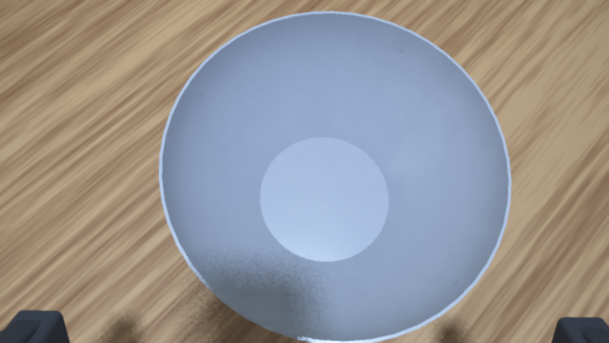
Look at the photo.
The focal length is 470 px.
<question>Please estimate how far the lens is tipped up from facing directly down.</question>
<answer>~20°.</answer>
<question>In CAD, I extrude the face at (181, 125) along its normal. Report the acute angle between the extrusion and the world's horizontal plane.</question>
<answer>~17°.</answer>
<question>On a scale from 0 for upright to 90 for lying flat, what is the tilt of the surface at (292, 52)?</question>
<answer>~28°.</answer>
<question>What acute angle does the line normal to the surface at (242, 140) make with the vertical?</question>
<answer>~48°.</answer>
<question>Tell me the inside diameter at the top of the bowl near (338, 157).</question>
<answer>~5.2 inches.</answer>
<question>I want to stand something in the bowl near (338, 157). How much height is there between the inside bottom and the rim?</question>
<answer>~2.1 inches.</answer>
